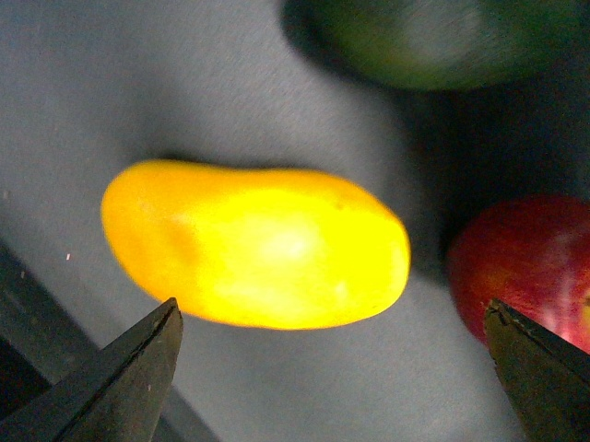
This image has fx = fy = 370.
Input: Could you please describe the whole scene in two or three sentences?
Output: A bright yellow object lies on a grey surface, with a shiny dark red object to its right and a dark green one at the top, both partly cut off by the edges of the photo. Two dark gripper fingers reach in from the bottom of the view.
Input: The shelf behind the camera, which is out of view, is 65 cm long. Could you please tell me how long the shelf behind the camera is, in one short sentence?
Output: The shelf behind the camera is 65 cm long.
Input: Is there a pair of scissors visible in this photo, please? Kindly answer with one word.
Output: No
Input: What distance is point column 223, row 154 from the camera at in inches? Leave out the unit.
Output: 6
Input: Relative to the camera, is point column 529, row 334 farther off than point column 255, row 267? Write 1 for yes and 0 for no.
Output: 0
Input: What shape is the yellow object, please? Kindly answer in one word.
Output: Oval
